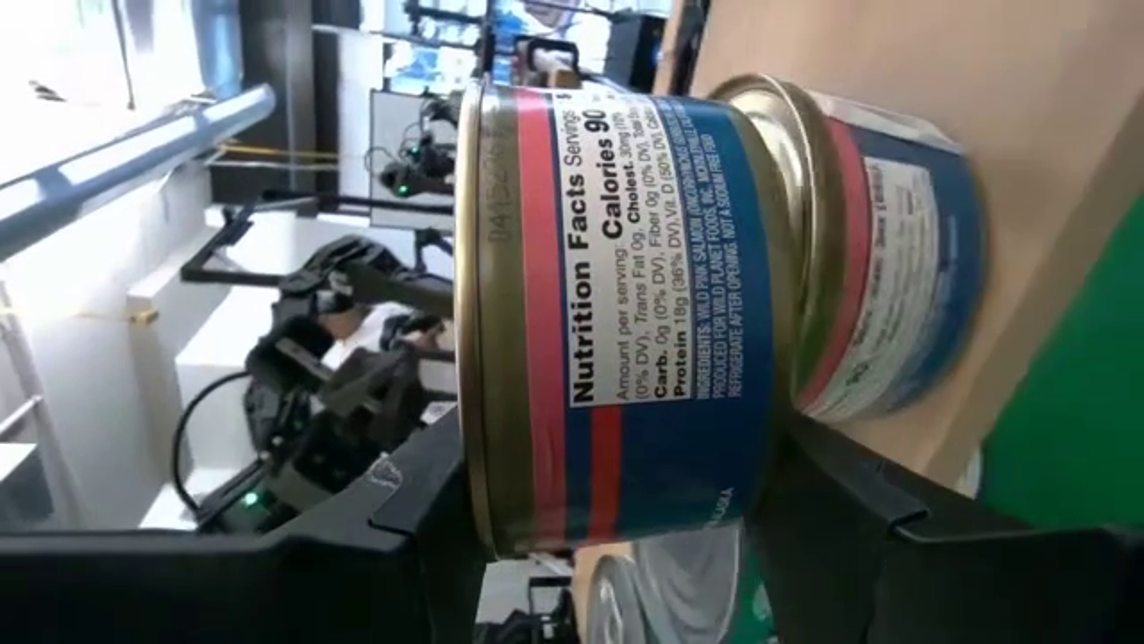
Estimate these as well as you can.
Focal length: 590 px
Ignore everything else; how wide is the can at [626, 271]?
about 4.5 cm

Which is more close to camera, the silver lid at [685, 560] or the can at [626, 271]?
the can

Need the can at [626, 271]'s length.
about 6.8 cm

